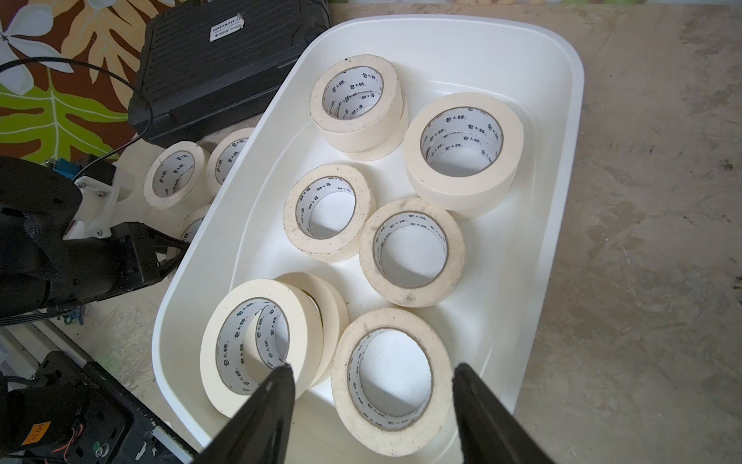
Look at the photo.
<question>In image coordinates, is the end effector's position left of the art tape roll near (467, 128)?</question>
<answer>Yes</answer>
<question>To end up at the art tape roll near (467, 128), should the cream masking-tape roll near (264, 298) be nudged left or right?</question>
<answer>Right</answer>
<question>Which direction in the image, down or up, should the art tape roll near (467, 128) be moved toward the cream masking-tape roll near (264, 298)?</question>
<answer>Down</answer>
